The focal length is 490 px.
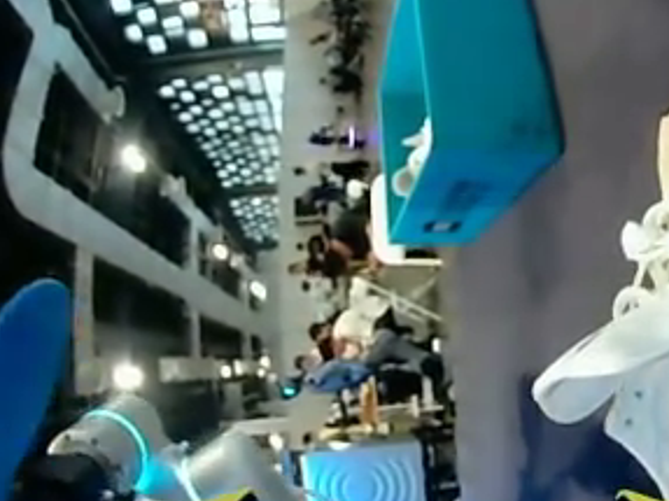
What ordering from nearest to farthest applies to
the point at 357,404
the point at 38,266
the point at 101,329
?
the point at 357,404
the point at 38,266
the point at 101,329

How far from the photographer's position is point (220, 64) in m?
7.474

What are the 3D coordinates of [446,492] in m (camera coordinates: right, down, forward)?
(0.803, 1.838, 3.328)

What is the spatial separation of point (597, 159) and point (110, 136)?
7.969 meters

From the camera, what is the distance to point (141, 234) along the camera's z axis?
295.60 inches

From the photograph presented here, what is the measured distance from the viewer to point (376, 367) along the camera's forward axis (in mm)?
3699

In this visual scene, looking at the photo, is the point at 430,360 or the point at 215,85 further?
the point at 215,85

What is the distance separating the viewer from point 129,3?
6259mm

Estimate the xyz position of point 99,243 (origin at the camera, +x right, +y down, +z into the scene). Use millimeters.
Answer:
(-3513, -207, 6703)

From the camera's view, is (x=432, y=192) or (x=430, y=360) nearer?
(x=432, y=192)

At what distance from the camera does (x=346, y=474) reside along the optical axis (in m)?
3.188

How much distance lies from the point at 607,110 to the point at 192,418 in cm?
779.7

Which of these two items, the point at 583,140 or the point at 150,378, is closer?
the point at 583,140

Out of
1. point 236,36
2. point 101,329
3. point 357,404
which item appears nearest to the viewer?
point 357,404

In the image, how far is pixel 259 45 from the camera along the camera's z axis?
740.4 centimetres

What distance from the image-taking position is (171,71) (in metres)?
7.450

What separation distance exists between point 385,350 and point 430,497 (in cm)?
117.0

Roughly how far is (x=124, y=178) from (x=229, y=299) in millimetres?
2654

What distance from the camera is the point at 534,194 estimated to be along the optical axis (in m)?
0.532

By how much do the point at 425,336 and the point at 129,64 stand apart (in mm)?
6609

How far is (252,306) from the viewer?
791.0 centimetres

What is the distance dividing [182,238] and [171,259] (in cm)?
41.1

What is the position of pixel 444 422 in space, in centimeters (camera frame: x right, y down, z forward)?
(87.8, 141.6, 377.7)
